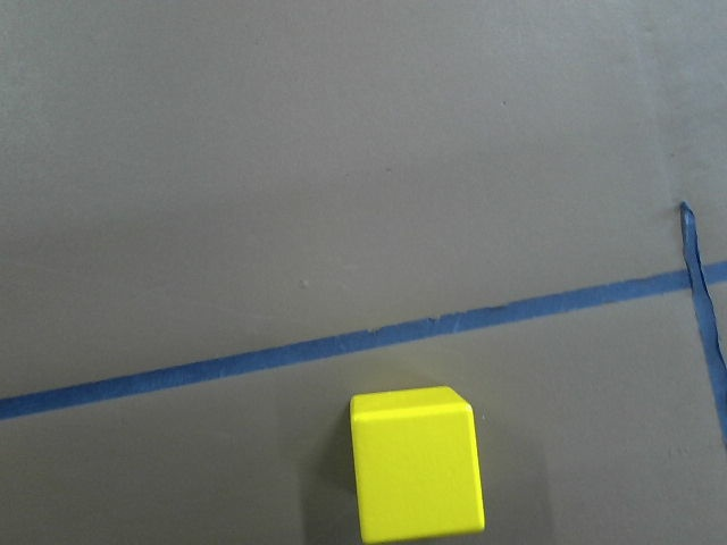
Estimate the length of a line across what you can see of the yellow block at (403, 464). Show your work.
Actual size ≈ 4.8 cm
Edges: (355, 470), (477, 457)
Size in the image = √((477 − 355)² + (470 − 457)²) = 123 px
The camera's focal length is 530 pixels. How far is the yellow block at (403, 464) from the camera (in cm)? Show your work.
Distance from the camera = focal length × actual size ÷ size in the image = 530 × 4.8 ÷ 123 = 20.7 cm
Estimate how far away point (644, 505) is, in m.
0.253
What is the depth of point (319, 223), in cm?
26.0
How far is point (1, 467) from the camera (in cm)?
24.8
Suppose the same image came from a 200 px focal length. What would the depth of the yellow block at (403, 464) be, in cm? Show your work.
Distance from the camera = focal length × actual size ÷ size in the image = 200 × 4.8 ÷ 123 = 7.8 cm
